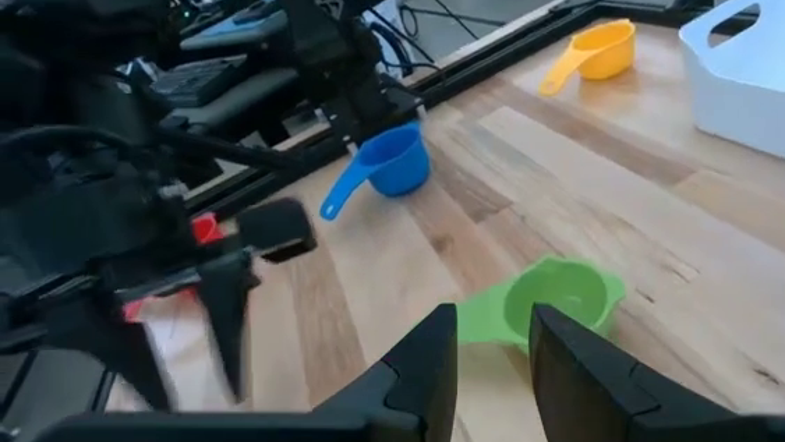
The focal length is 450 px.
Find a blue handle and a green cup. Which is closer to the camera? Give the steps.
Blue handle: at (357, 172), depth ≈ 46.3 cm
Green cup: at (562, 283), depth ≈ 29.0 cm
Compare the depths: 29.0 < 46.3
Answer: green cup
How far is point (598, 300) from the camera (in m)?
0.267
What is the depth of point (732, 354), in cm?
23.9
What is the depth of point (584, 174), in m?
0.402
